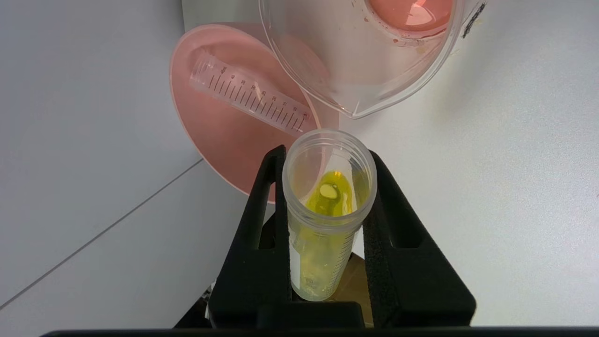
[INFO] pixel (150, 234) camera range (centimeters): 43
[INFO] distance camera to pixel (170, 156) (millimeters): 390
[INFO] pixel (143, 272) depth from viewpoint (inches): 18
